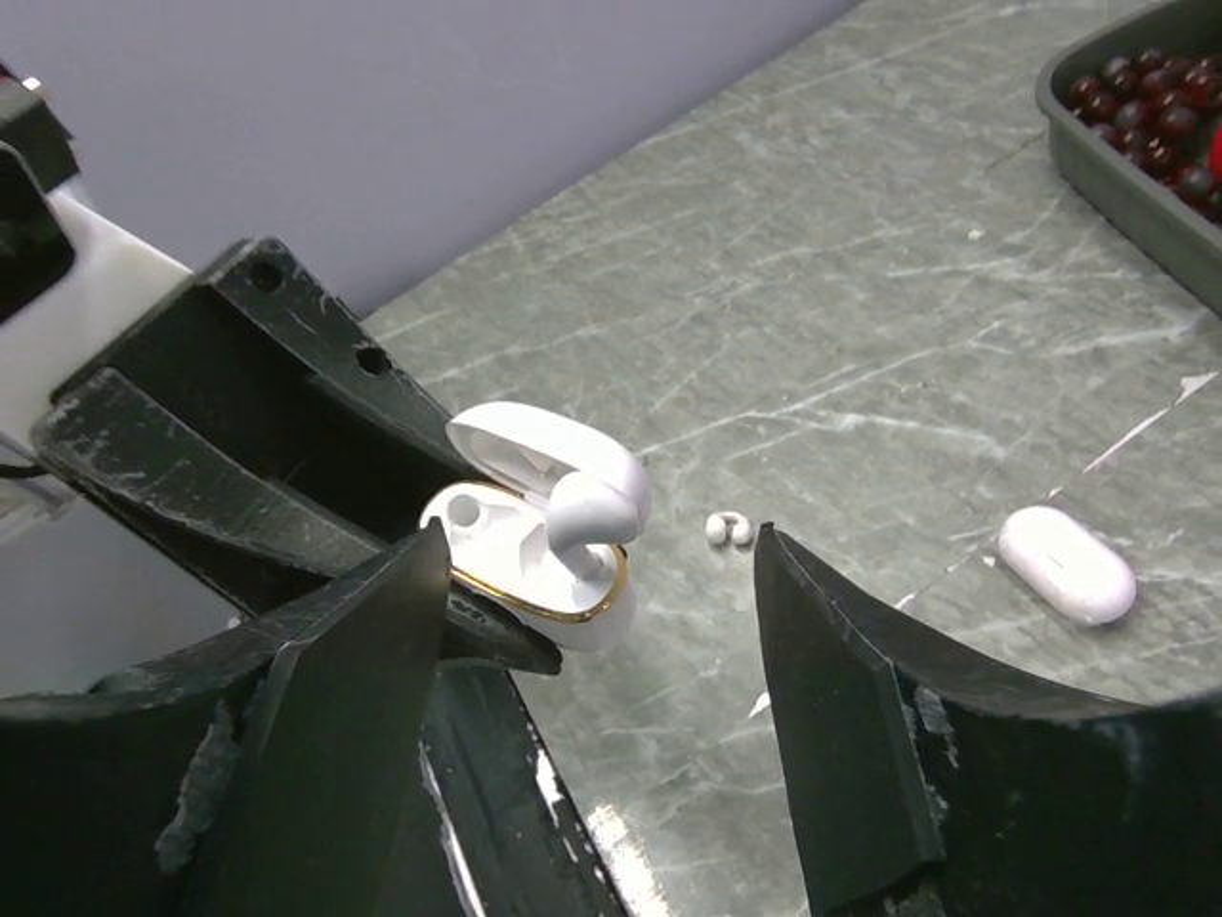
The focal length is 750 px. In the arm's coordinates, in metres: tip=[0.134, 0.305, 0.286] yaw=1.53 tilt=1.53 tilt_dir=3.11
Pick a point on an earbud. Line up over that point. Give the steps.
Earbud: pixel (587, 511)
Going straight down, the gripper lands at: (598, 547)
Gap right in the picture ≈ 0.001 m
Gap up in the picture ≈ 0.003 m
Picture right, in the arm's axes = (cos(yaw), sin(yaw)) = (cos(1.53), sin(1.53)) = (0.041, 0.999)
Picture up, in the arm's axes = (-sin(yaw), cos(yaw)) = (-0.999, 0.041)
Move = gap right · picture right + gap up · picture up = 0.001 · (0.041, 0.999) + 0.003 · (-0.999, 0.041) = (-0.003, 0.001) m
Target = tip + move = (0.134, 0.305) + (-0.003, 0.001) = (0.131, 0.306) m
Distance to move = √((-0.003)² + 0.001²) = 0.003 m
Lined up to begin with (within 0.02 m)? 0.003 < 0.02, so yes
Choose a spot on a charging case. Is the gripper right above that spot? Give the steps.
Charging case: pixel (520, 444)
Going straight down, the gripper lands at: (598, 547)
Gap right in the picture ≈ -0.016 m
Gap up in the picture ≈ 0.024 m
Picture right, in the arm's axes = (cos(yaw), sin(yaw)) = (cos(1.53), sin(1.53)) = (0.041, 0.999)
Picture up, in the arm's axes = (-sin(yaw), cos(yaw)) = (-0.999, 0.041)
Move = gap right · picture right + gap up · picture up = -0.016 · (0.041, 0.999) + 0.024 · (-0.999, 0.041) = (-0.025, -0.015) m
Target = tip + move = (0.134, 0.305) + (-0.025, -0.015) = (0.109, 0.290) m
Distance to move = √((-0.025)² + (-0.015)²) = 0.029 m
Lined up (within 0.02 m)? 0.029 ≥ 0.02, so no
